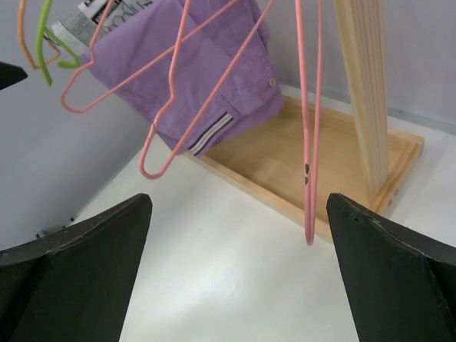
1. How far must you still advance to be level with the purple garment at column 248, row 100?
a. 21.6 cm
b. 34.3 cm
b.
